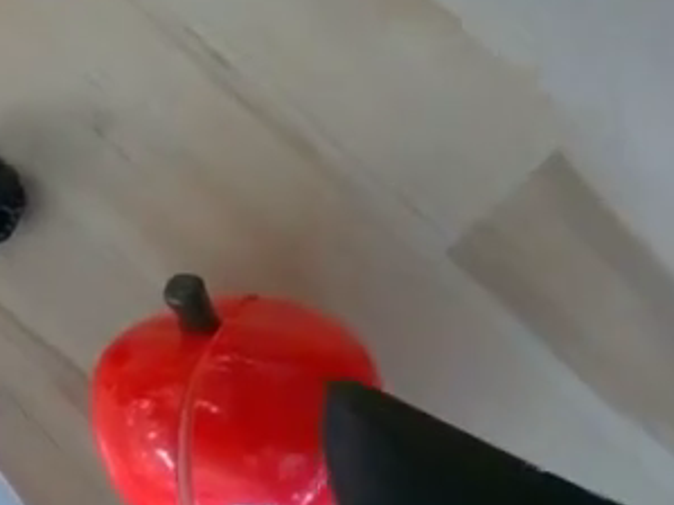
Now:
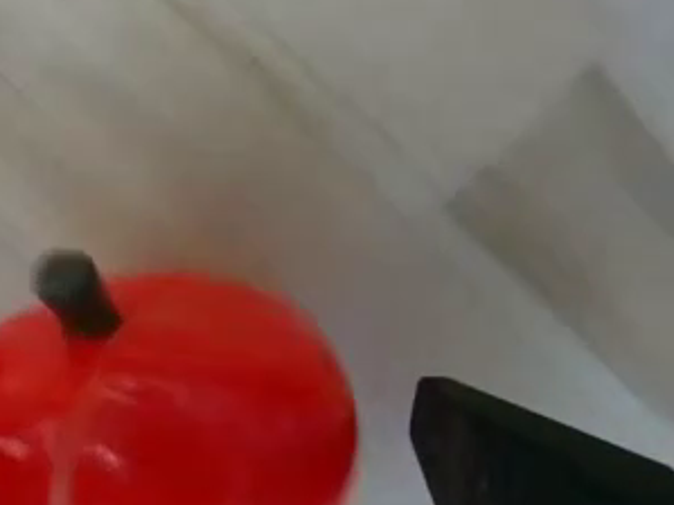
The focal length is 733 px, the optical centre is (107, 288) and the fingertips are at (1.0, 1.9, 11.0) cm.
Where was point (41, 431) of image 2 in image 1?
[167, 393]
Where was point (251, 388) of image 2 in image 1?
[309, 367]
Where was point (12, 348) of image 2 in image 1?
[142, 340]
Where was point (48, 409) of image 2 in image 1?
[172, 379]
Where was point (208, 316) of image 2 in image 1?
[280, 317]
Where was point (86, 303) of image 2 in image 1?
[197, 309]
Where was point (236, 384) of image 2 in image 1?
[299, 364]
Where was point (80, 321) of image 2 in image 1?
[193, 322]
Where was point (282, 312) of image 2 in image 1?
[330, 320]
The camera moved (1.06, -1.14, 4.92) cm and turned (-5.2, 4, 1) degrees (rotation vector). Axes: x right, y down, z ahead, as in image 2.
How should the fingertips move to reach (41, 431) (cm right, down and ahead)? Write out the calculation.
Match in image 1: (167, 393)
Lens distortion: small
With the camera's turn undone = (167, 393) rotated by (5.2, -4, -1) degrees = (117, 325)
Parallax in y = 325 - 431 = -106 px
Pixels from centre = 325 - 288 = 37 px
Depth = (focal length × move down - pixels from centre × move ahead) / parallax = (733 × (-1.14) - 37 × 4.92) / (-106) = (-835.62 - 182.04) / (-106) = -1017.66 / (-106) = 9.6 cm
Right of the camera = (x - centre x) × depth / focal length = (41 - 107) × 9.6 / 733 = -0.9 cm
Down from the camera = (y - centre y) × depth / focal length = (431 - 288) × 9.6 / 733 = 1.9 cm
Offset = (right, down, depth) - fingertips = (-0.9, 1.9, 9.6) - (1.0, 1.9, 11.0) = (-1.9, 0.0, -1.4) cm
If I closed now, would that point be between the fingertips? yes
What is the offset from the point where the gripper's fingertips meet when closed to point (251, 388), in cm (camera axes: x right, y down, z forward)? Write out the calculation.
Match in image 1: (309, 367)
Lens distortion: small
With the camera's turn undone = (309, 367) rotated by (5.2, -4, -1) degrees = (255, 296)
Parallax in y = 296 - 388 = -92 px
Pixels from centre = 296 - 288 = 8 px
Depth = (focal length × move down - pixels from centre × move ahead) / parallax = (733 × (-1.14) - 8 × 4.92) / (-92) = (-835.62 - 39.36) / (-92) = -874.98 / (-92) = 9.5 cm
Right of the camera = (x - centre x) × depth / focal length = (251 - 107) × 9.5 / 733 = 1.9 cm
Down from the camera = (y - centre y) × depth / focal length = (388 - 288) × 9.5 / 733 = 1.3 cm
Offset = (right, down, depth) - fingertips = (1.9, 1.3, 9.5) - (1.0, 1.9, 11.0) = (0.9, -0.6, -1.5) cm
If I closed now, would that point be between the fingertips? maybe
